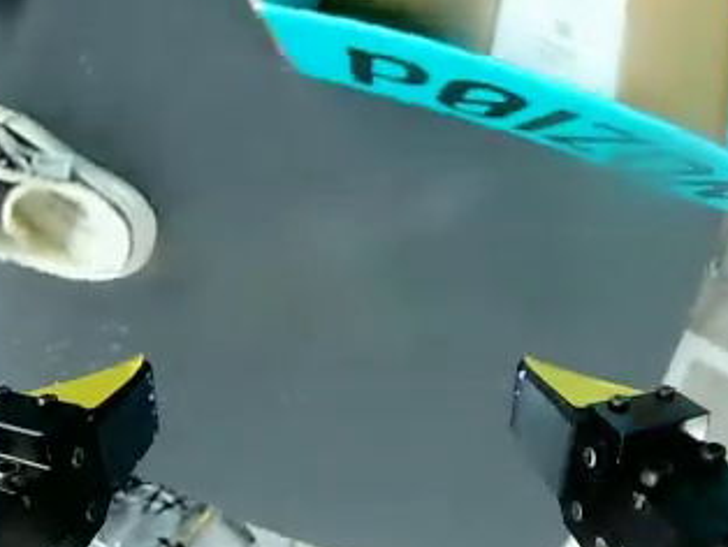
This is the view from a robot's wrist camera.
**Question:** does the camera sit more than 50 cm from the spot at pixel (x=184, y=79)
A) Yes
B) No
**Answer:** B

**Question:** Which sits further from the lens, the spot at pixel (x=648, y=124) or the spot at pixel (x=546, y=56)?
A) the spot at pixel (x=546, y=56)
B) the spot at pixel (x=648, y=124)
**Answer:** A

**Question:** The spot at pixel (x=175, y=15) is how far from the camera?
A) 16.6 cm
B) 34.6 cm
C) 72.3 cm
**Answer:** B

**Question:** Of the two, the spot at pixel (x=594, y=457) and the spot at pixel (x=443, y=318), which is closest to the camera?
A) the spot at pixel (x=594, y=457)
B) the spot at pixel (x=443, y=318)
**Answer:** A

